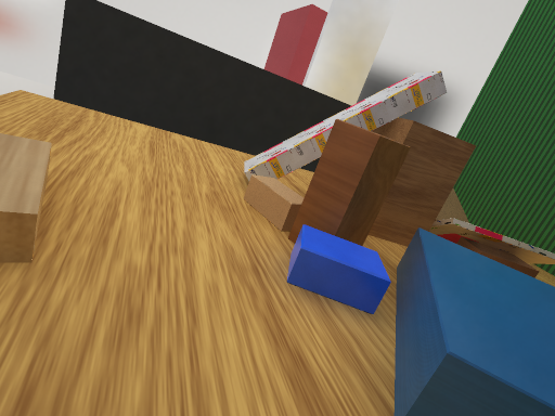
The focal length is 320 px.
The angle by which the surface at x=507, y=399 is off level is 90 degrees.
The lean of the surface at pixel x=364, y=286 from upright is 0 degrees.
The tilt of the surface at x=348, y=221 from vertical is 0 degrees.
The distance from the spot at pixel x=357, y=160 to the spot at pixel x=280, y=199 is 8.5 cm.
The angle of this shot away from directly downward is 72 degrees.
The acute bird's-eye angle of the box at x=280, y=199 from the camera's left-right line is 52 degrees.
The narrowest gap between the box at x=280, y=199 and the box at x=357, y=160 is 0.6 cm.
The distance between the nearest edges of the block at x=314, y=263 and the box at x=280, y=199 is 4.2 cm.
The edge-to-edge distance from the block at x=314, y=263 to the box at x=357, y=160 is 0.8 cm.
